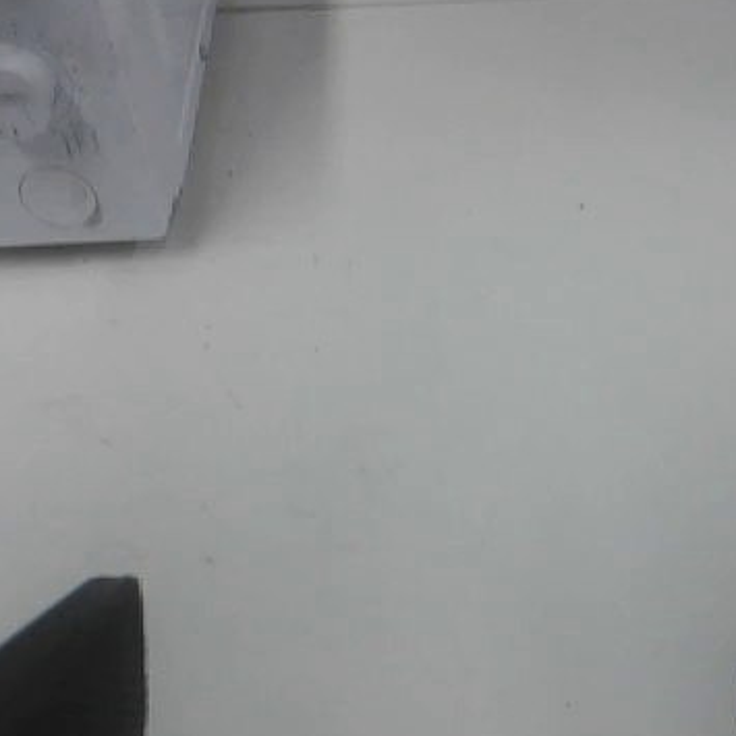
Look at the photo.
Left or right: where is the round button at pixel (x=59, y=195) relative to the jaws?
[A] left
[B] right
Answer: A
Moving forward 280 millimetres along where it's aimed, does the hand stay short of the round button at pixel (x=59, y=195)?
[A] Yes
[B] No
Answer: A
